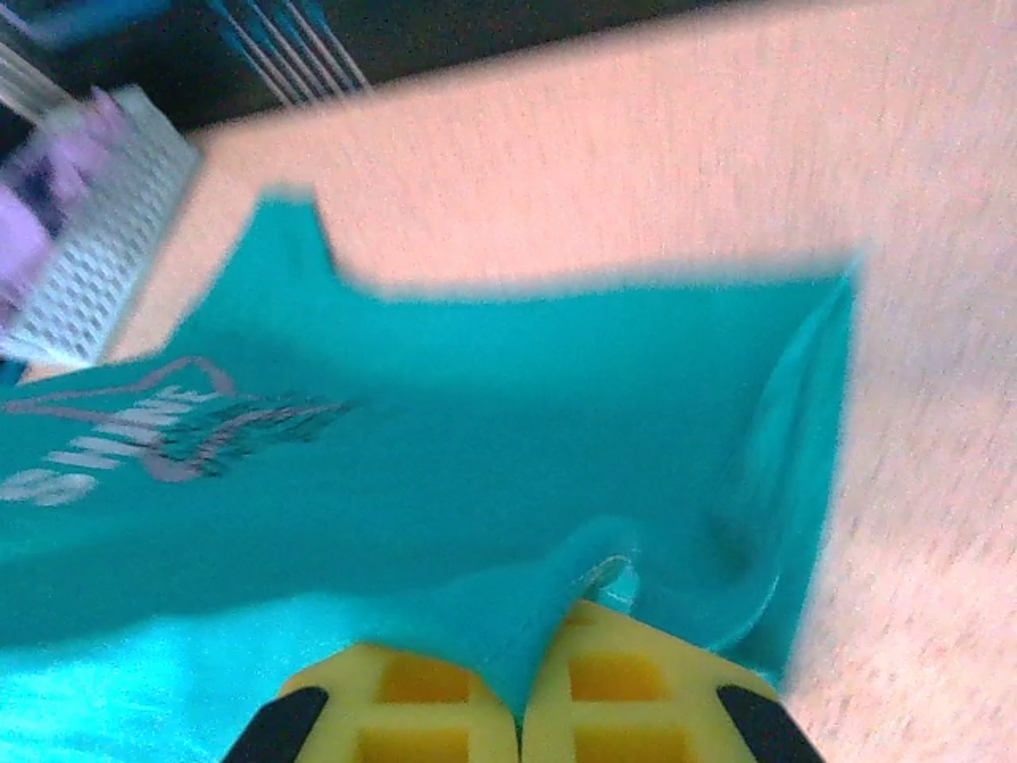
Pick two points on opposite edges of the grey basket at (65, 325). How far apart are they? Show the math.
Physical span ≈ 27.6 cm
Edge pixels: (48, 361), (163, 115)
Apparent span = sqrt((163 - 48)^2 + (361 - 115)^2) = 272 px
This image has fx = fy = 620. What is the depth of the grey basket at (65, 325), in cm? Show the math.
Distance from the camera = focal length * physical span / apparent span = 620 * 27.6 / 272 = 62.9 cm
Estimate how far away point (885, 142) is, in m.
0.353
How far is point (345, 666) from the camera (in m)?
0.068
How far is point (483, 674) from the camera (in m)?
0.066
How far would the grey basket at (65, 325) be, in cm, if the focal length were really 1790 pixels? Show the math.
Distance from the camera = focal length * physical span / apparent span = 1790 * 27.6 / 272 = 181.6 cm
